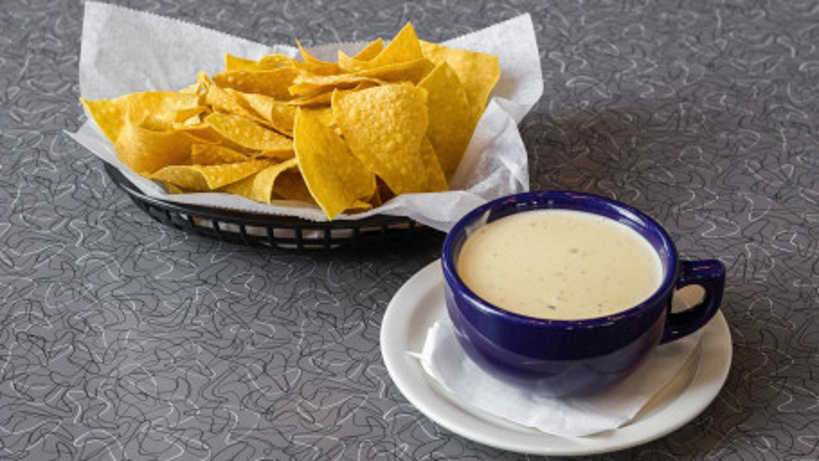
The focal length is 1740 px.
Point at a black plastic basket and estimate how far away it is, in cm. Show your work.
Pixel: (270, 225)
Edges: (108, 175), (436, 233)
Size in the image = sqrt((436 - 108)^2 + (233 - 175)^2) = 333 px
Actual size: about 17.9 cm
Depth = focal length * actual size / size in the image = 1740 * 17.9 / 333 = 93.5 cm
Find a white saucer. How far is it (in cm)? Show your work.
Pixel: (522, 438)
Edges: (382, 355), (702, 409)
Size in the image = sqrt((702 - 382)^2 + (409 - 355)^2) = 325 px
Actual size: about 15.3 cm
Depth = focal length * actual size / size in the image = 1740 * 15.3 / 325 = 81.9 cm
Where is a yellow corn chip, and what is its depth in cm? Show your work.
Pixel: (447, 117)
Edges: (441, 63), (450, 177)
Size in the image = sqrt((450 - 441)^2 + (177 - 63)^2) = 114 px
Actual size: about 6.4 cm
Depth = focal length * actual size / size in the image = 1740 * 6.4 / 114 = 97.7 cm
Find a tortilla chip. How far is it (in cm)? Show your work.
Pixel: (328, 166)
Edges: (297, 112), (351, 204)
Size in the image = sqrt((351 - 297)^2 + (204 - 112)^2) = 107 px
Actual size: about 5.6 cm
Depth = focal length * actual size / size in the image = 1740 * 5.6 / 107 = 91.1 cm
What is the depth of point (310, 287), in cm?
93.0
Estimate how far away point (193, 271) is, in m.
0.944
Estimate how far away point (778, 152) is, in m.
1.038
